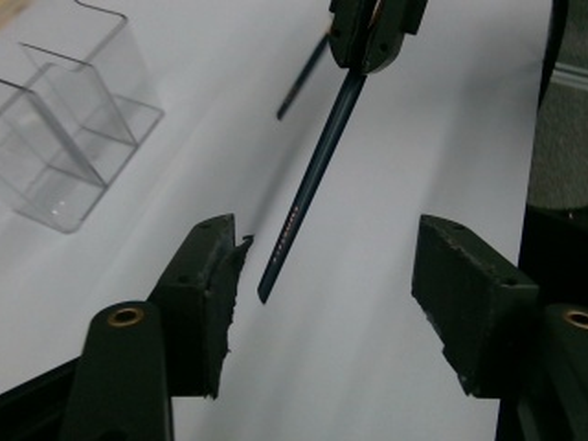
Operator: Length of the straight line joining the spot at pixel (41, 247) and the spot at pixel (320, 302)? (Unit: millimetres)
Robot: 198
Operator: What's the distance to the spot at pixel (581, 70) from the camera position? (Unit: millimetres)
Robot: 1230
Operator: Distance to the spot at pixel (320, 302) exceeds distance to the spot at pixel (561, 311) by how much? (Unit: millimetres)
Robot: 187
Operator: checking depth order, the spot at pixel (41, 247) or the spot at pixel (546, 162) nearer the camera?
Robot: spot at pixel (41, 247)
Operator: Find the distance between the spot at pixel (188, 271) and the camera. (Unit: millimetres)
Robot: 75
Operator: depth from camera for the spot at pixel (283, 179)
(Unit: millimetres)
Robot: 300
